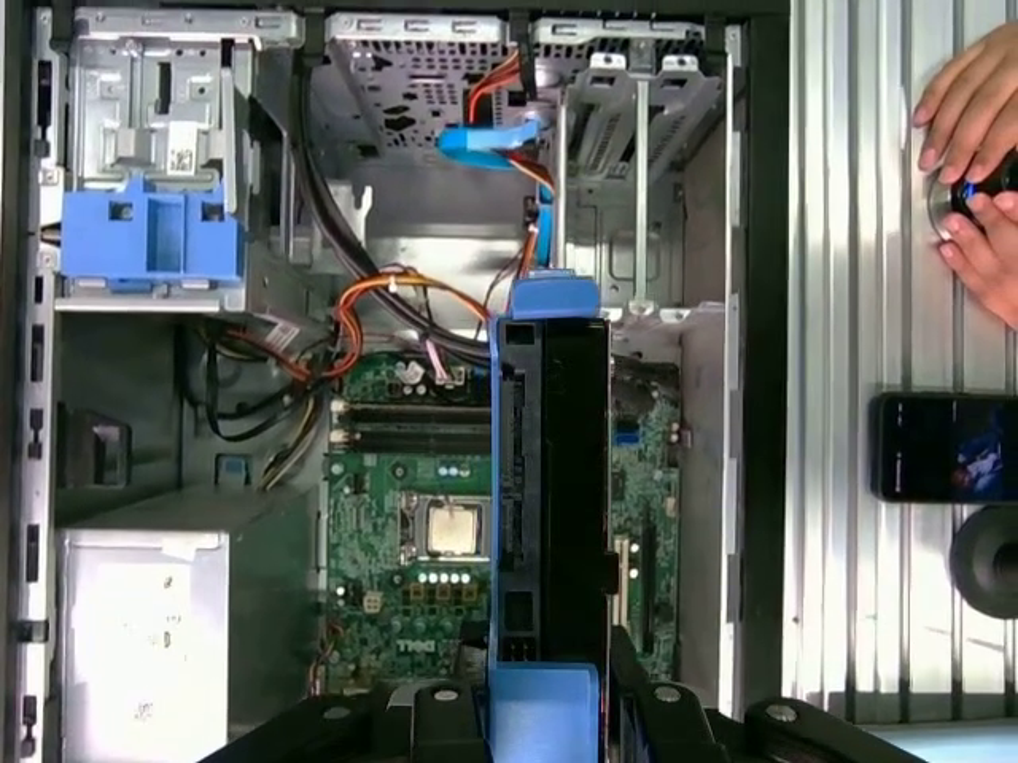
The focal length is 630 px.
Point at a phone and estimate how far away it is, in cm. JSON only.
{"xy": [945, 447], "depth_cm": 44.6}
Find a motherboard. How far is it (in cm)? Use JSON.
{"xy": [414, 523], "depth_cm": 43.2}
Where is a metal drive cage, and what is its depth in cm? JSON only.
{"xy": [638, 175], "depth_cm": 30.4}
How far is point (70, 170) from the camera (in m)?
0.29
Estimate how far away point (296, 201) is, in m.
0.36
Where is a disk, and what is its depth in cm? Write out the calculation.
Location: (551, 477)
Edges: (489, 516), (606, 518)
Apparent size = √((606 − 489)² + (518 − 516)²) = 117 px
True size ≈ 2.4 cm
Distance from the camera = focal length × true size / apparent size = 630 × 2.4 / 117 = 12.9 cm
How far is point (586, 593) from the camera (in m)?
0.13
